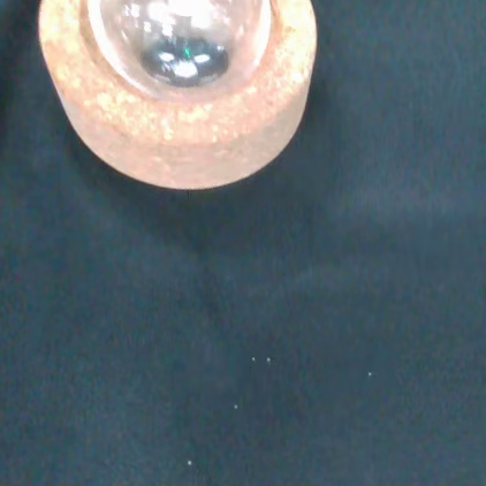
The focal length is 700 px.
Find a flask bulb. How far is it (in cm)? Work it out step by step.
Pixel: (180, 29)
Endpoints: (96, 42), (266, 42)
Span in pixels = 266 − 96 = 170 px
True span ≈ 4.6 cm
Distance from the camera = focal length × true span ÷ span in pixels = 700 × 4.6 ÷ 170 = 18.9 cm
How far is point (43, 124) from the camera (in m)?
0.218
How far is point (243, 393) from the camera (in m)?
0.198
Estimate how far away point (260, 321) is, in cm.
20.6
